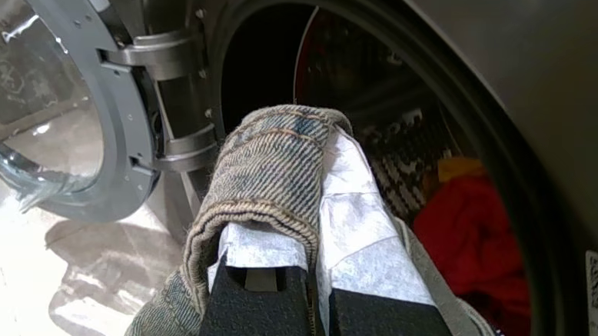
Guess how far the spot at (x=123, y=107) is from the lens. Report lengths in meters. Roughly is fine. 0.57 meters
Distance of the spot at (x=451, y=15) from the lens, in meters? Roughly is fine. 0.19 meters
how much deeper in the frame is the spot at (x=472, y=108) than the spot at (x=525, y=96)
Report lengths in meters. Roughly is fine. 0.10 meters
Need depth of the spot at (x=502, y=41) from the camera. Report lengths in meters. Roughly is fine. 0.18 meters
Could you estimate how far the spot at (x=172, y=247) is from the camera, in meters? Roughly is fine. 1.14 meters
